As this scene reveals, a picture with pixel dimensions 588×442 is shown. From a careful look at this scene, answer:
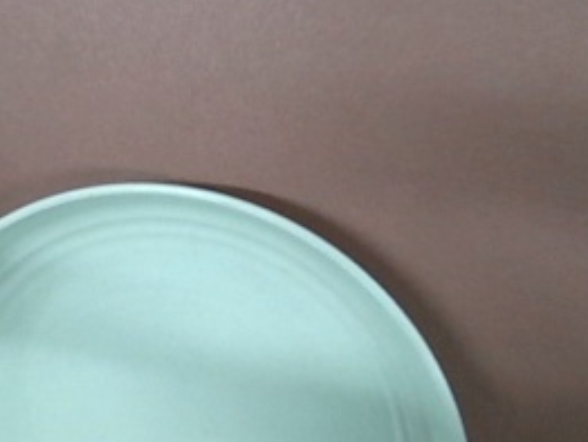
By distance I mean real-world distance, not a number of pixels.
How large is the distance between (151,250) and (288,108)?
0.207 ft

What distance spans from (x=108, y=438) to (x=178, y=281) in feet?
0.214

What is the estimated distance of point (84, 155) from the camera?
28.6 cm

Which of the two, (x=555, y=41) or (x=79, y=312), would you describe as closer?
(x=555, y=41)

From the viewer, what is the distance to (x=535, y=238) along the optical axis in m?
0.276

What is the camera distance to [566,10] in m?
0.263

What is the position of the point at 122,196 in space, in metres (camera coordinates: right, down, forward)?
(-0.053, -0.008, 0.263)

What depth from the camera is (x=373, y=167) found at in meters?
0.277

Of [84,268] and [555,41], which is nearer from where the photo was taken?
[555,41]

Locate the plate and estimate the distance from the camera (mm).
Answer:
[167, 398], 295 mm

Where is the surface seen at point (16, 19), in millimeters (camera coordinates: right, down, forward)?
(-91, -67, 279)

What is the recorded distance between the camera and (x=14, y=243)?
0.908 feet

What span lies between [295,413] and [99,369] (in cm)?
6.9

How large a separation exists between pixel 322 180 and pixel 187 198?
46mm

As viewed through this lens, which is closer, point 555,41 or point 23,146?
point 555,41

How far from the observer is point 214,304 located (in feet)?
0.939

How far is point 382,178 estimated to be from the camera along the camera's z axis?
0.910 ft

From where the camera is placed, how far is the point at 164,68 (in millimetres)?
278
